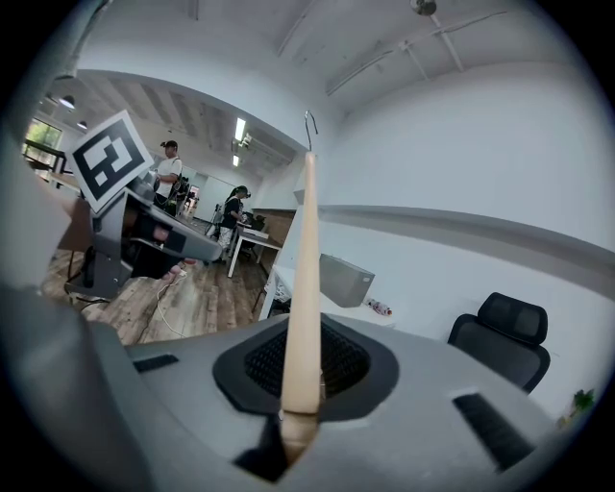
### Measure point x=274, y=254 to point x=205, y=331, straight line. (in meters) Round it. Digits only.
2.0

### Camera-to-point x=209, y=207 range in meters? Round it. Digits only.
5.6

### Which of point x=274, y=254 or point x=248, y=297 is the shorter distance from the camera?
point x=248, y=297

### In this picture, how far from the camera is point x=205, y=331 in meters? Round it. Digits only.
1.0

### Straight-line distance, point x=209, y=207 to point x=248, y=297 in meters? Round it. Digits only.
5.6

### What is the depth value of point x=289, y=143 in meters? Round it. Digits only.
1.7

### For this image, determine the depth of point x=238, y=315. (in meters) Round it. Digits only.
1.4

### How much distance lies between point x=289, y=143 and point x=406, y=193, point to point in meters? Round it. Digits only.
1.6

